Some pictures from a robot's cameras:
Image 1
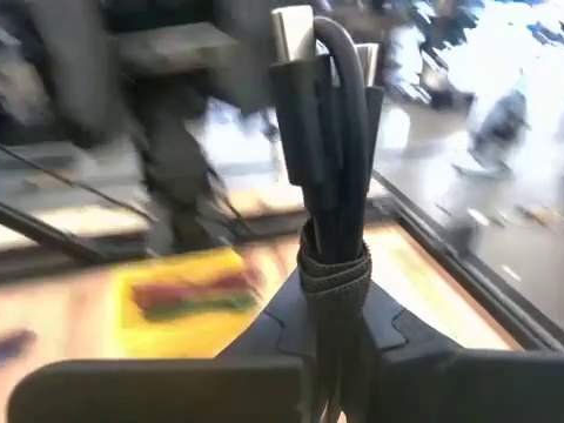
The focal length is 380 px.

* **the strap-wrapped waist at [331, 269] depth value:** 0.08 meters
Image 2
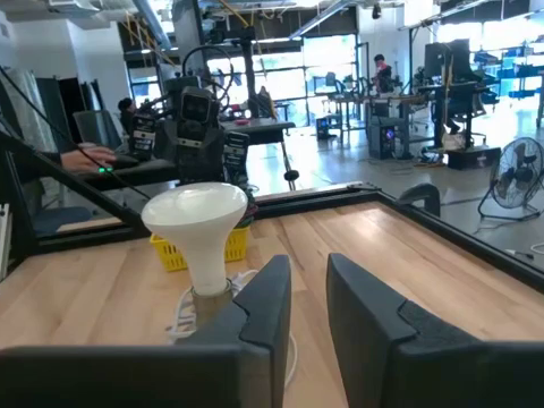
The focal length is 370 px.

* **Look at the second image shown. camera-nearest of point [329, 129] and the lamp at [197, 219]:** the lamp at [197, 219]
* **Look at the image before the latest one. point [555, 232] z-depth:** 2.25 meters
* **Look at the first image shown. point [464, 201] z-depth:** 2.55 meters
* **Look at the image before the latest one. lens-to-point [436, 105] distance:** 4.41 meters
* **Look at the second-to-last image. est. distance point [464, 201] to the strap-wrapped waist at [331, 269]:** 2.76 meters
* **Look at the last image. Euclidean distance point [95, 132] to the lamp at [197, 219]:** 4.07 meters
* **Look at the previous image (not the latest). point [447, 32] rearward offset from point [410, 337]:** 4.14 meters
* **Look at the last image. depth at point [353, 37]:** 5.34 meters
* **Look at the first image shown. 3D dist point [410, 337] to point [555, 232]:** 2.72 meters
